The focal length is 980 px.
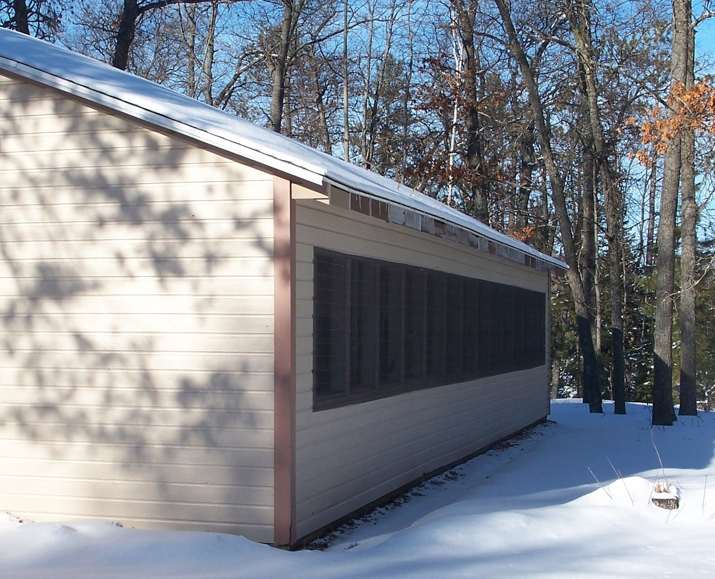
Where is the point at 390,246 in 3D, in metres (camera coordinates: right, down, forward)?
(0.31, -0.41, 9.49)

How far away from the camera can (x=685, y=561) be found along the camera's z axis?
618cm

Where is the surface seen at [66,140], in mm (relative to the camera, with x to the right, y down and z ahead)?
(-2180, -1120, 7236)

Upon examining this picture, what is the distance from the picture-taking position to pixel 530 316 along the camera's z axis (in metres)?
18.1

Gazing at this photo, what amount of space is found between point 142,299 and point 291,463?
1.63 m

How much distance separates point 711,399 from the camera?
51298 mm

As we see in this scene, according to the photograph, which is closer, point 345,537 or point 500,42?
point 345,537

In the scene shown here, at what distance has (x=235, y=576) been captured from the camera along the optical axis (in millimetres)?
5822

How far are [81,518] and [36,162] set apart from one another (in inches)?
106

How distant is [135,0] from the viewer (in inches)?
804

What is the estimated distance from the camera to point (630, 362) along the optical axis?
39.4 meters

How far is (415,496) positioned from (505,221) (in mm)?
25651

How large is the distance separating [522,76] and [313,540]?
20.8 m

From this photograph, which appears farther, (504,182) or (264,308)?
(504,182)

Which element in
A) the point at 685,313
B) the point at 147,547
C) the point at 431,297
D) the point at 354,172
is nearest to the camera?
the point at 147,547

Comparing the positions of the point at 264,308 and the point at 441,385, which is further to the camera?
the point at 441,385

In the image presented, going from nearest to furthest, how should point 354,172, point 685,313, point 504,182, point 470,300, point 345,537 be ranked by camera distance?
1. point 345,537
2. point 354,172
3. point 470,300
4. point 685,313
5. point 504,182

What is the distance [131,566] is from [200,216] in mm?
2485

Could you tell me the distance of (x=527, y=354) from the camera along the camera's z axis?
58.2 ft

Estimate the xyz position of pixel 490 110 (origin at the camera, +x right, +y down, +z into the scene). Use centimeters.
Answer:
(354, -478, 2684)

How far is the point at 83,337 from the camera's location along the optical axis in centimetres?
718

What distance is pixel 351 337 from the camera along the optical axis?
829 centimetres

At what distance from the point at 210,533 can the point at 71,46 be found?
2291 cm
